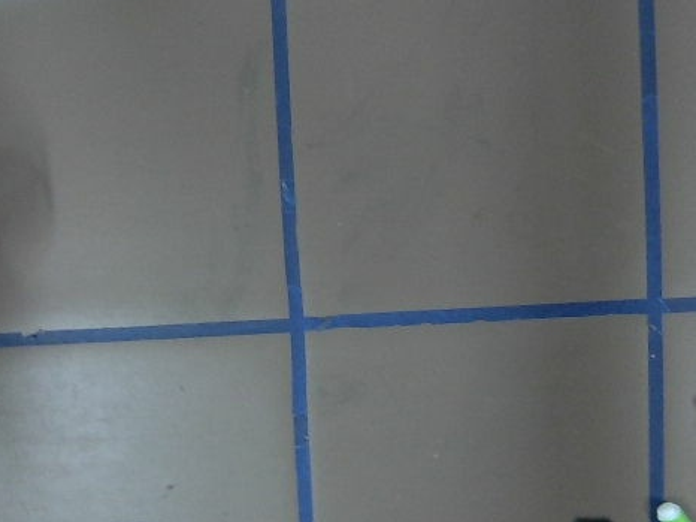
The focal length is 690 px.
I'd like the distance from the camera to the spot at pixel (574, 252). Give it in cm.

Approximately 47.1 centimeters.

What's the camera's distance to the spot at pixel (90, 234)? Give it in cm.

Approximately 46.5 centimeters.

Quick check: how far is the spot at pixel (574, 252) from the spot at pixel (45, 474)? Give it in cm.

Approximately 39.4 centimeters.

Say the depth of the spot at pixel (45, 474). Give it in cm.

Approximately 47.2 centimeters.

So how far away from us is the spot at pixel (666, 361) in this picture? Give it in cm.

Approximately 47.5 centimeters.

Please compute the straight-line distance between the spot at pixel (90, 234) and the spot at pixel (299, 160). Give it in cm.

Approximately 15.1 centimeters.

